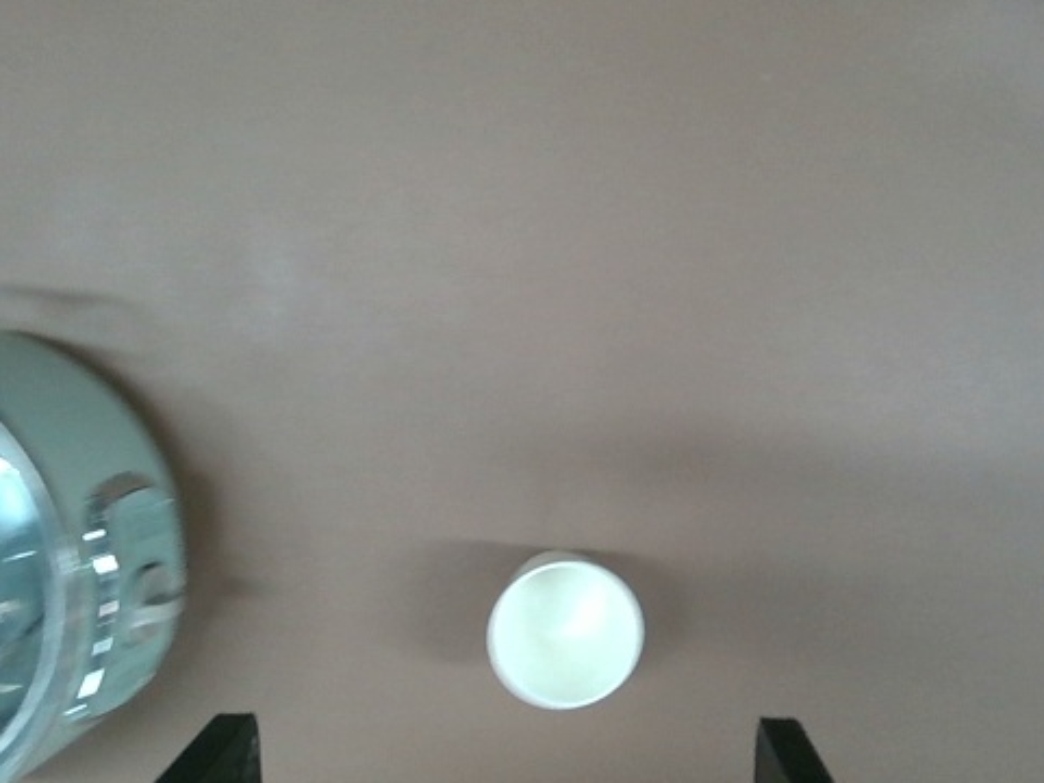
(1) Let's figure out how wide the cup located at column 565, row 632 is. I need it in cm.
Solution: 7.8 cm.
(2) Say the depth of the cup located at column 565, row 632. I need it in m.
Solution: 0.446 m.
